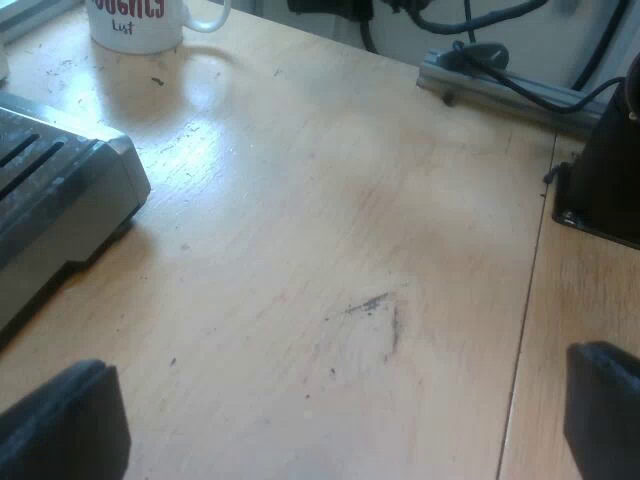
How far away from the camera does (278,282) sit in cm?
36.9

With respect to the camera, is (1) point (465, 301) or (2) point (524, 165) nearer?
(1) point (465, 301)

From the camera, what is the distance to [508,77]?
0.546 meters

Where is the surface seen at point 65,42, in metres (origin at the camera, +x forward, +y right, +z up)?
(0.523, -0.224, 0.182)

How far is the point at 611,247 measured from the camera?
44.0 centimetres

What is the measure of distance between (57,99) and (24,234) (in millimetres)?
209

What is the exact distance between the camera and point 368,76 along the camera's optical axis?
56.2cm

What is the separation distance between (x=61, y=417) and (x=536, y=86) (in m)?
0.533

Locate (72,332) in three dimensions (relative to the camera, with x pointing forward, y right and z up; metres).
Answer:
(0.322, -0.135, -0.041)

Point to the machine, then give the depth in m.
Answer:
[60,190], 0.316 m

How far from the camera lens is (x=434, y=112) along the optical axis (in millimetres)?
535

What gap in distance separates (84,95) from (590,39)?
106.7 centimetres

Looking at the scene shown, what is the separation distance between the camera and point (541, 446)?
0.318m

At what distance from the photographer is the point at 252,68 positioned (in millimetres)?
541

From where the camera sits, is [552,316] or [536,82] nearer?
[552,316]

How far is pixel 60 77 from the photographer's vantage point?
48.5cm

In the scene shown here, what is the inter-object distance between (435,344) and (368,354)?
0.042 meters

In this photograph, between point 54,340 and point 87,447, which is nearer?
point 87,447
